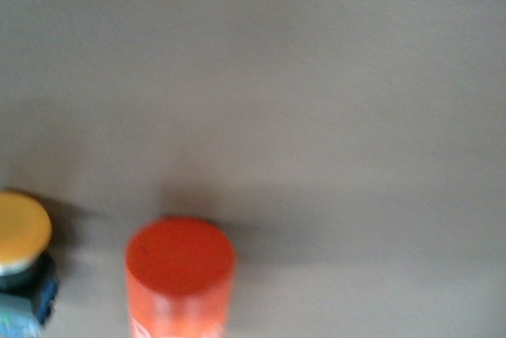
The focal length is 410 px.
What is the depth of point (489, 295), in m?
0.21
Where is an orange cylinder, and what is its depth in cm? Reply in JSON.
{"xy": [180, 260], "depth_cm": 16.7}
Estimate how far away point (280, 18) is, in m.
0.13
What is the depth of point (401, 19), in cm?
12.5
